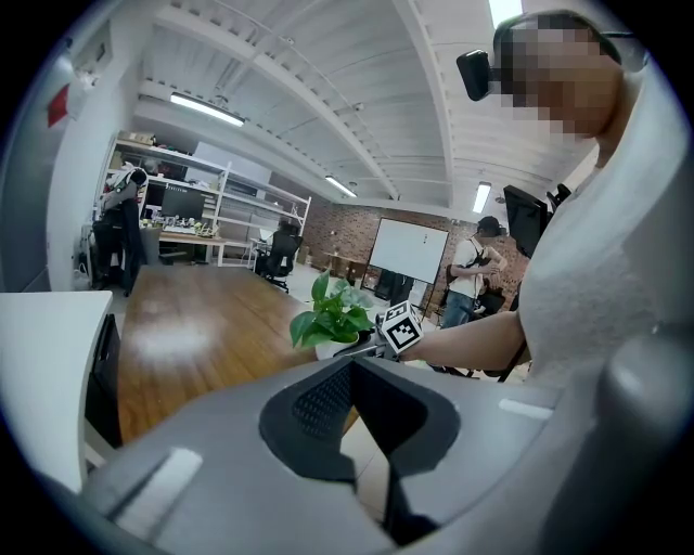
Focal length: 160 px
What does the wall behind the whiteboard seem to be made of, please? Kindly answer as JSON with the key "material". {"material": "brick"}
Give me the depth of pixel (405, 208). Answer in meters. 4.06
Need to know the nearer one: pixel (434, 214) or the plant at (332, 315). plant at (332, 315)
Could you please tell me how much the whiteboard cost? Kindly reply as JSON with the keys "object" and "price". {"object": "whiteboard", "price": "cannot be told from the photo"}
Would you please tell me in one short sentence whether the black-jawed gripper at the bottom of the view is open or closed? The gripper appears to be open.
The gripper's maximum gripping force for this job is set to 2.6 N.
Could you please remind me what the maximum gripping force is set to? It is 2.6 N.
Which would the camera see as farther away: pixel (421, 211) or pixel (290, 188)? pixel (290, 188)
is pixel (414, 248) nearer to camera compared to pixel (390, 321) No
